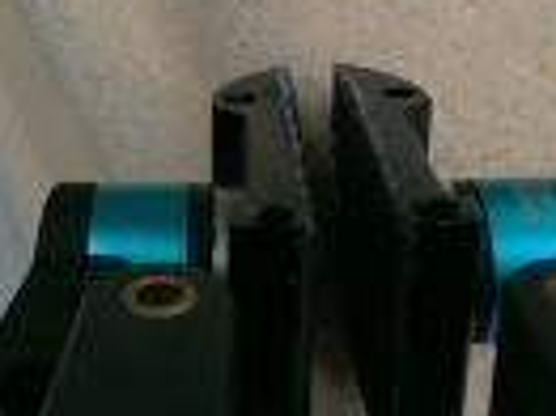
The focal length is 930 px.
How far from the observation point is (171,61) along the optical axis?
0.535 ft

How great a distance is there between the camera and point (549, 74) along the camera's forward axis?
0.547 feet

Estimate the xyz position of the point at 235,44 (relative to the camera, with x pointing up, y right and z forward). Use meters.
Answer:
(0.030, -0.008, 0.164)

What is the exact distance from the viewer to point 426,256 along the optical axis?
0.270 feet

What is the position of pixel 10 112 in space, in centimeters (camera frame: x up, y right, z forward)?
(1.7, -4.9, 16.5)

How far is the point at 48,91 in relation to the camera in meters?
0.165

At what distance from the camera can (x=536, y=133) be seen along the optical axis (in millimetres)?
158

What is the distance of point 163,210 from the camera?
0.291 ft

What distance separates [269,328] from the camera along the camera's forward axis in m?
0.084

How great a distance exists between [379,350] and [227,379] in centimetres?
2.9

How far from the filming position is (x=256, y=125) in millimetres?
103

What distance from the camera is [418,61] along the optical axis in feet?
0.544

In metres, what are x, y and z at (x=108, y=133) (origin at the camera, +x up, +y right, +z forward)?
(0.013, -0.029, 0.154)

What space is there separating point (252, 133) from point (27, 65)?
83 mm
